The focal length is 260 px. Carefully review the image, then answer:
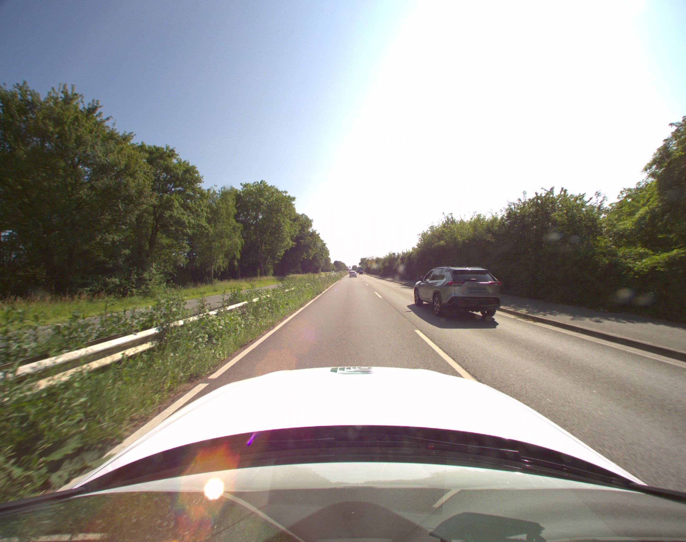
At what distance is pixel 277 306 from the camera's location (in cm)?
815

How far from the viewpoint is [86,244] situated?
14.8 metres

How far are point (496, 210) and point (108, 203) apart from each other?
24.4 metres

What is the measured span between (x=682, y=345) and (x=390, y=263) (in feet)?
167

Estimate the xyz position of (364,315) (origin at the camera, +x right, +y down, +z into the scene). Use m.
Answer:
(0.57, 1.53, 8.60)

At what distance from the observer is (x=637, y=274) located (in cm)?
770

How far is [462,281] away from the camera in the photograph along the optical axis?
7.04 m

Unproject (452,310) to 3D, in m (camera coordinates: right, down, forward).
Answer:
(3.03, 1.16, 7.43)

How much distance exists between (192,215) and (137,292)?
7859 mm

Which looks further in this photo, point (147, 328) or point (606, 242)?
point (606, 242)

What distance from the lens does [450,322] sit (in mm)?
7447

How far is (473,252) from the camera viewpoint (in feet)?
59.6

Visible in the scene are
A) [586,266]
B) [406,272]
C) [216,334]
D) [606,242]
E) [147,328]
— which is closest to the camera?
[147,328]

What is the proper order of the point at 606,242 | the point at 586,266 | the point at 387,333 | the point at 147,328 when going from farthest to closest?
1. the point at 606,242
2. the point at 586,266
3. the point at 387,333
4. the point at 147,328

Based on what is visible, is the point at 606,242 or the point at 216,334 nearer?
the point at 216,334

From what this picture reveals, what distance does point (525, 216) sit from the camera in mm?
13480

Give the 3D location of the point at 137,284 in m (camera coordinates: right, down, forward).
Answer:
(-15.12, 1.06, 18.45)

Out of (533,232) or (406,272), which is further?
(406,272)

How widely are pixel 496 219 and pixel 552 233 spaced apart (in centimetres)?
323

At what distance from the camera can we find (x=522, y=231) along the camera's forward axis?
13752 mm

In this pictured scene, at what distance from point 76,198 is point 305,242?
41.6 meters

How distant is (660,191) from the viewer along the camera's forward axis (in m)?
8.56

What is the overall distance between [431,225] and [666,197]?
808 inches
